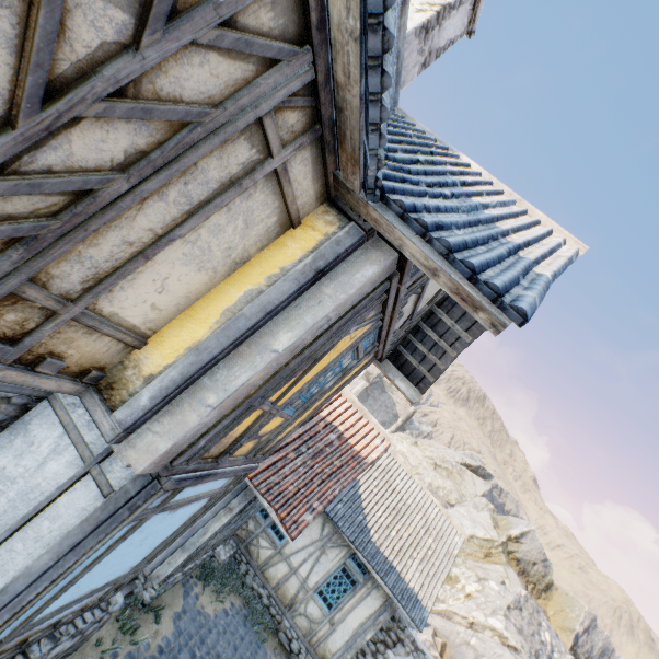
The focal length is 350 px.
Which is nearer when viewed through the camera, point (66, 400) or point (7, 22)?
point (7, 22)

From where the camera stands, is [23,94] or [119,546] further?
[119,546]

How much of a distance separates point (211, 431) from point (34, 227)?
6.88 ft

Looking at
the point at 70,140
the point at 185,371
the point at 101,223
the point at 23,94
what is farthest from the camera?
the point at 185,371

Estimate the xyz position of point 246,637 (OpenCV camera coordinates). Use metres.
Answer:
(-2.20, 8.26, 9.22)

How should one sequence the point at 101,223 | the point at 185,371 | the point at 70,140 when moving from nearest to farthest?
1. the point at 70,140
2. the point at 101,223
3. the point at 185,371

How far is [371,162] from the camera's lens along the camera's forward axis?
2606mm

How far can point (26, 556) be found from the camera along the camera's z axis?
3221 mm

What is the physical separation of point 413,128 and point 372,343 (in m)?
3.61

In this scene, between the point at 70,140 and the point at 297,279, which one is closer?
the point at 70,140

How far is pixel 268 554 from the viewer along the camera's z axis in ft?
37.3

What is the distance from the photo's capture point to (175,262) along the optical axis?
107 inches

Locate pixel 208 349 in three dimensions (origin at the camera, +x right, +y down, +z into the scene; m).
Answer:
(-1.05, 0.18, 3.06)

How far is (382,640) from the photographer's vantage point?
10.7 meters

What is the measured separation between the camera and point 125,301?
8.76 feet

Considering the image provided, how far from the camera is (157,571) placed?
7392mm

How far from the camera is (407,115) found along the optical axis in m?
6.39

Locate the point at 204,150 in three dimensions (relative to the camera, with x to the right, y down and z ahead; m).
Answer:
(-0.76, -1.09, 2.17)

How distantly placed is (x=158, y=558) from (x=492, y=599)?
2239cm

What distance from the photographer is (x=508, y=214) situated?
4.76m

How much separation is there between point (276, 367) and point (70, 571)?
2.63 m

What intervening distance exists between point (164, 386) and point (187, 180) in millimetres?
1681

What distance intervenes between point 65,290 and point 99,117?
3.67 ft
